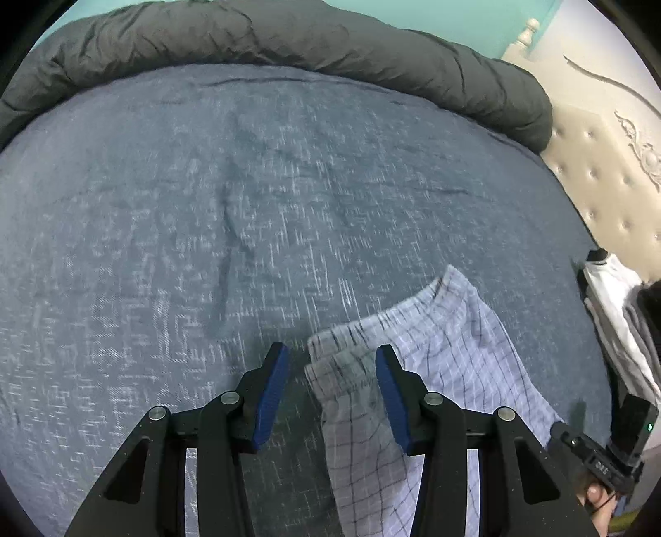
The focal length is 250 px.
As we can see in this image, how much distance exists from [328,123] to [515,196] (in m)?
0.377

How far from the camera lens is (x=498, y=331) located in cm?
20.0

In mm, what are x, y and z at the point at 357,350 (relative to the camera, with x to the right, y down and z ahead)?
(16, 41, 159)

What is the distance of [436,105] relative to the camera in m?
0.483

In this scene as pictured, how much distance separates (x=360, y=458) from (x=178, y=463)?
10.6 centimetres

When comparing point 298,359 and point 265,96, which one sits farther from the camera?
point 265,96

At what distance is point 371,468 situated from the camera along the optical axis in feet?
0.401

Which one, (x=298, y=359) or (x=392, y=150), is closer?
(x=298, y=359)

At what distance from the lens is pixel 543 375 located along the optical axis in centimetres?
21.5

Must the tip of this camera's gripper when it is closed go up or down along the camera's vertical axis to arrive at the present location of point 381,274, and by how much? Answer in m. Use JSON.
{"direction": "up", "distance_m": 0.043}

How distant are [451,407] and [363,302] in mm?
125

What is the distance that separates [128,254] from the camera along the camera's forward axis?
148mm

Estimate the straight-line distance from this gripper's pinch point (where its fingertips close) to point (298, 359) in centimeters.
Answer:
3.7

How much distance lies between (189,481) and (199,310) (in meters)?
0.111

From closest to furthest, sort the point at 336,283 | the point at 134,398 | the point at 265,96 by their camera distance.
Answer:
the point at 134,398
the point at 336,283
the point at 265,96

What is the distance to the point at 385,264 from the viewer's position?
21.6 cm

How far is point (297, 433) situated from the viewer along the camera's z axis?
136mm

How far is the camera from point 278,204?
211mm

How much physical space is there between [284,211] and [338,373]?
0.138 m

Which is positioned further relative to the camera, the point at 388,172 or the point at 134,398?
the point at 388,172

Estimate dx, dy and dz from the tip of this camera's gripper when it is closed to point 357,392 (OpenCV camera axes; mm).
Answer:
(15, 30, 15)

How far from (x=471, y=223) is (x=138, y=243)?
355mm

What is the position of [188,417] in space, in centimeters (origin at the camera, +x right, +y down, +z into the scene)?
(-4.9, 4.5, 6.9)

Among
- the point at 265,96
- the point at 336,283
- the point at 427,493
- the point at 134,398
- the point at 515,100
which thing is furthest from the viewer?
the point at 515,100

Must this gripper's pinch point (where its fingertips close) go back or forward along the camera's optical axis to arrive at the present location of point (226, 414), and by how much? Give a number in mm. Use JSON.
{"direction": "back", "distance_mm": 63}

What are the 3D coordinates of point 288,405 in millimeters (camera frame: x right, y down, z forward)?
(-27, 73, 143)

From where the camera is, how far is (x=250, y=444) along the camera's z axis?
0.063 meters
